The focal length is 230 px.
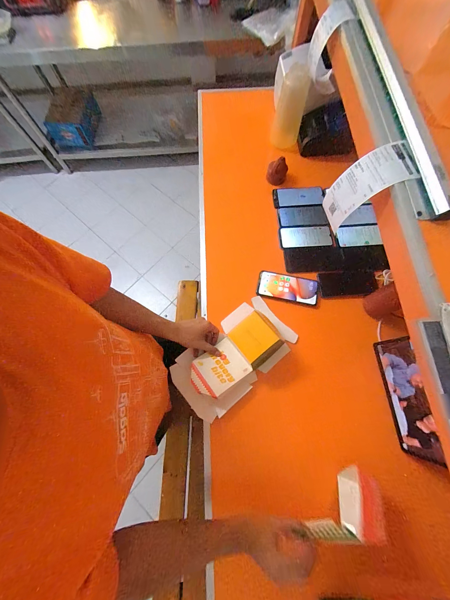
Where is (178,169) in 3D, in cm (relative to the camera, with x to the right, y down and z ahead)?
(-35.9, -101.5, 181.9)

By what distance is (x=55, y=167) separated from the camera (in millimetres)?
1675

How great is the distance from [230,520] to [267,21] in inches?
69.37

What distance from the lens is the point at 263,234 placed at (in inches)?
41.86

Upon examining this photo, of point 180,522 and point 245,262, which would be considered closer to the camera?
point 180,522

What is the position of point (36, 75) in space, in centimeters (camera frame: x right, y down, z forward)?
(-123.1, -146.7, 153.1)

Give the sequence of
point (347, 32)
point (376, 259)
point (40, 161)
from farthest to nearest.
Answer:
point (40, 161)
point (376, 259)
point (347, 32)

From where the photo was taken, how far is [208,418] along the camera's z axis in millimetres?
555

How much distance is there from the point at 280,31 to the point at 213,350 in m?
1.430

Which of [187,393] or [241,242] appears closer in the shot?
[187,393]

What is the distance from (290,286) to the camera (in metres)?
0.665

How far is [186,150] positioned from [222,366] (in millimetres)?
1744

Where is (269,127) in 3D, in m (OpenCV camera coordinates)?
(0.206, -0.802, 1.091)

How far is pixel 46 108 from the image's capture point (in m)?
1.760

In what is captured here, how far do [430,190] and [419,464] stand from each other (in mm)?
561

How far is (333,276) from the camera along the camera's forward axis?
0.743 m

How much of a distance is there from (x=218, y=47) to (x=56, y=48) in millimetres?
840

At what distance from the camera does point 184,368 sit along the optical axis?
59.8 centimetres

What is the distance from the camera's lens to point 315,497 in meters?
0.497

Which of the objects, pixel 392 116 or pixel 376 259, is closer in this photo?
pixel 392 116

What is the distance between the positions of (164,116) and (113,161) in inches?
19.43

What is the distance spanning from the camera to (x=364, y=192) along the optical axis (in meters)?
0.397

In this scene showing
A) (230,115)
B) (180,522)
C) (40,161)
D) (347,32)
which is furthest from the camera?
(40,161)
